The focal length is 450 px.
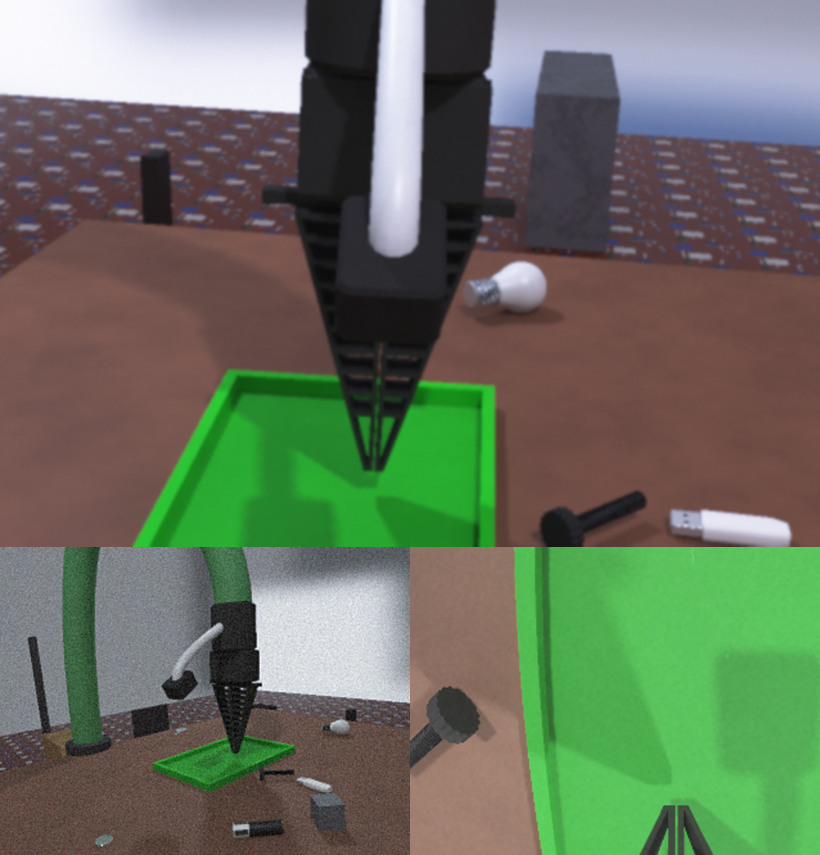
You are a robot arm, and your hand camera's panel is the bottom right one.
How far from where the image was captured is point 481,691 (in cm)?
15.4

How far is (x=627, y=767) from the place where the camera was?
0.161m

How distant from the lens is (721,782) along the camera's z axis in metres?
0.161

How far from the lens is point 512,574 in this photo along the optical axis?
134 millimetres
